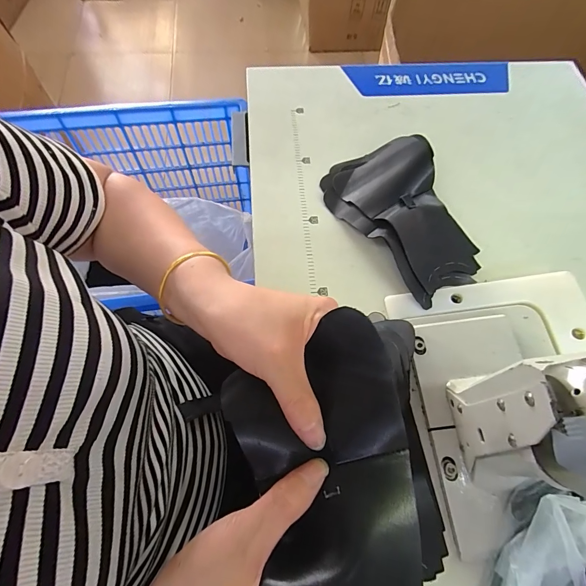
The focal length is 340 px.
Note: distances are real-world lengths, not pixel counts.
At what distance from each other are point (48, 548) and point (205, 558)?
0.237 feet

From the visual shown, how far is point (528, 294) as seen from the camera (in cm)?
34.7

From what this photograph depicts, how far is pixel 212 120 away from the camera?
77.8 centimetres

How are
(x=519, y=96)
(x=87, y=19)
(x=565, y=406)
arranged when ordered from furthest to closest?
(x=87, y=19)
(x=519, y=96)
(x=565, y=406)

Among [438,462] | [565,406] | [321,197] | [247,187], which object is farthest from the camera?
[247,187]

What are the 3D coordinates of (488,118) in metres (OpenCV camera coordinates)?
(0.293, -0.258, 0.514)

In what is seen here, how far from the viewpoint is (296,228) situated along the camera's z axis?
0.416 metres

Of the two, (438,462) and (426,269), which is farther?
(426,269)

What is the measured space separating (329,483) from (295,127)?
45.9 cm

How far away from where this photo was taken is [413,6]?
3.143 feet

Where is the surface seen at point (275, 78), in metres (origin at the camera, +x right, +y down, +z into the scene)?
(-0.025, -0.337, 0.564)

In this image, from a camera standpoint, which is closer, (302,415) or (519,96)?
(302,415)

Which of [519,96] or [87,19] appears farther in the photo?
[87,19]

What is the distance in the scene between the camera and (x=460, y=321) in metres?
0.338

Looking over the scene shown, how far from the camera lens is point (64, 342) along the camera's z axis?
7.26 inches

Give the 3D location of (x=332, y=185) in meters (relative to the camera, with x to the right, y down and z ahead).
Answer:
(0.052, -0.135, 0.437)

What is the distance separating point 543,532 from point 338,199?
1.207ft

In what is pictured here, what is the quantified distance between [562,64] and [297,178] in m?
0.515

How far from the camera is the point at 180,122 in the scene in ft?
2.553

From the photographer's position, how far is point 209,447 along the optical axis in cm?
36.6

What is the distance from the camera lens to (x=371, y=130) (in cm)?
48.5

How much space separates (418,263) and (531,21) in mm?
1110

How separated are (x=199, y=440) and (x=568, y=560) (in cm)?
32.0
